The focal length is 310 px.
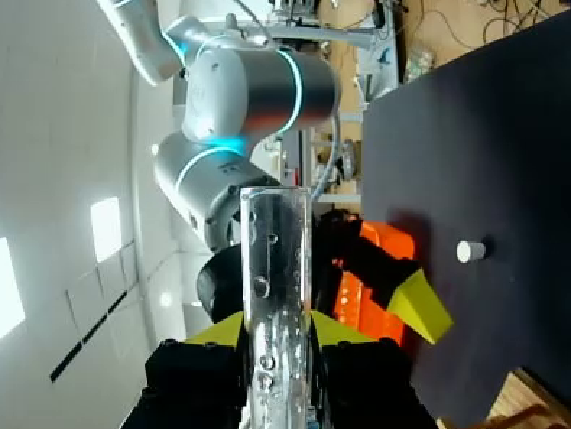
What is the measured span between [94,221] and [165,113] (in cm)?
257.5

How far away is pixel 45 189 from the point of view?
5.958 feet

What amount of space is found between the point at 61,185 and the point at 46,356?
139.5 cm

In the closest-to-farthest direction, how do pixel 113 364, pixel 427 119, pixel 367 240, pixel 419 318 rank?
pixel 419 318 → pixel 367 240 → pixel 427 119 → pixel 113 364

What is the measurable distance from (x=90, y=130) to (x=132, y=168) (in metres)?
1.011

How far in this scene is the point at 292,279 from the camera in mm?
100

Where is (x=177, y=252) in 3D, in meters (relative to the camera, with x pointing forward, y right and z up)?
(5.243, -1.932, -0.688)

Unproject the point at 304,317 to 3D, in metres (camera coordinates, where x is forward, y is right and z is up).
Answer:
(0.100, 0.006, -0.035)

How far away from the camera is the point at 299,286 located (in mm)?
100

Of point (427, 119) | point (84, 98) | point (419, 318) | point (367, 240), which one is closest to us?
point (419, 318)

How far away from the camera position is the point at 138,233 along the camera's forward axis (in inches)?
141.00

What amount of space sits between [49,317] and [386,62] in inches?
123.37

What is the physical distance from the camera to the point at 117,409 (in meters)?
2.524

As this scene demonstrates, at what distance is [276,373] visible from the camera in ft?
0.317

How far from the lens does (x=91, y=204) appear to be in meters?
2.549

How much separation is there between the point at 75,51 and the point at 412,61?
272.8cm

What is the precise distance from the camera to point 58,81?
71.39 inches

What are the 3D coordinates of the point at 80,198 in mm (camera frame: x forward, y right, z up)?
(2344, -1863, 125)

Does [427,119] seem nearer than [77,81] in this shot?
Yes

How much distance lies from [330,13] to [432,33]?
2768 mm

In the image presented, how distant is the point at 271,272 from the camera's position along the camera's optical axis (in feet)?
0.328

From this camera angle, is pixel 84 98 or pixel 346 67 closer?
pixel 84 98
